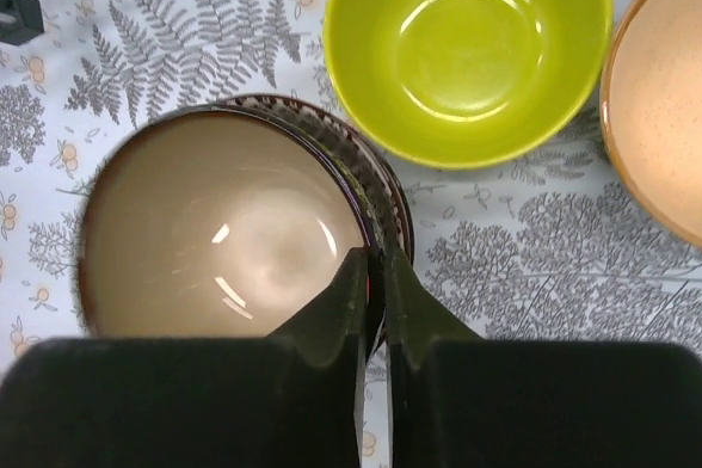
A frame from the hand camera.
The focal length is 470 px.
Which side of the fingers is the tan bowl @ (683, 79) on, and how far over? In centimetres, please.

13.3 right

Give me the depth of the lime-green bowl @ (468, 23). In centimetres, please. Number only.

22.3

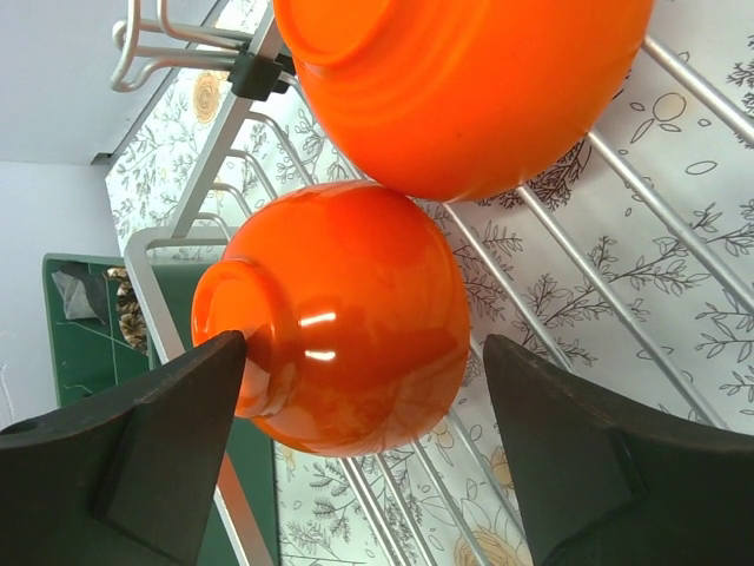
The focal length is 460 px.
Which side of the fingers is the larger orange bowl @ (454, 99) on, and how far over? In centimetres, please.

2.2 right

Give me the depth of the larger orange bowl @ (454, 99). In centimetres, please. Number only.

11.1

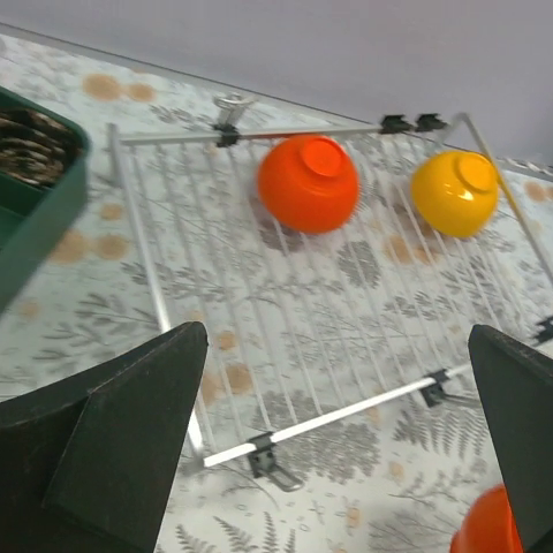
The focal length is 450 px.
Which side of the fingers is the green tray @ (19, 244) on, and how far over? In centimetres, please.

24.5 left

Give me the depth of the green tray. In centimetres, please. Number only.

34.1

